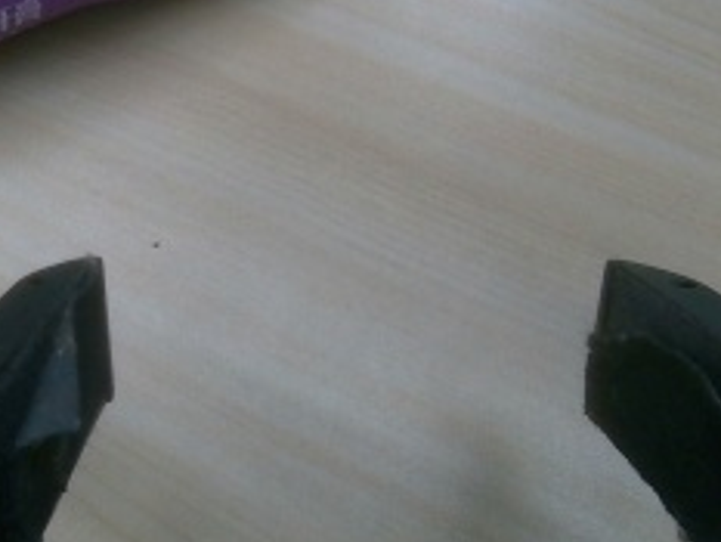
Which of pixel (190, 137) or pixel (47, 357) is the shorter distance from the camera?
Pixel (47, 357)
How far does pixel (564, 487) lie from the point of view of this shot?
About 128 mm
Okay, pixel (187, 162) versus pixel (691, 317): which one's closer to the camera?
Pixel (691, 317)
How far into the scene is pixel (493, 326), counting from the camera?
About 140 mm
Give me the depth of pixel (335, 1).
About 173 mm
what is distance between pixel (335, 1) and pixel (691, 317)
About 127 mm
